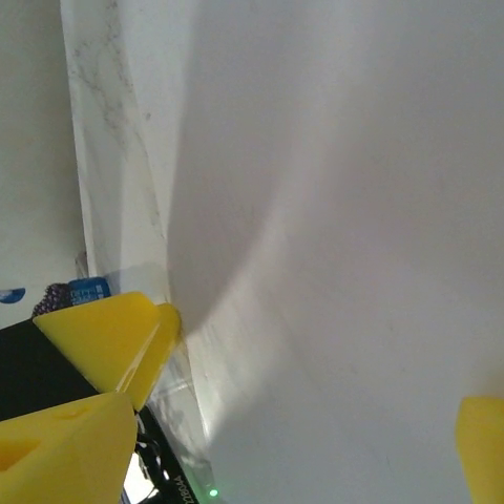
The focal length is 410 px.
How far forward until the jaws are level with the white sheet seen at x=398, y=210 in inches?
1.0 in
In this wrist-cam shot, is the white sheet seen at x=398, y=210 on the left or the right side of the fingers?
Right
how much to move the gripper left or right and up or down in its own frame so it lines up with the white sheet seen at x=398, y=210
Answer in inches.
Right: 1.0 in / up: 1.6 in
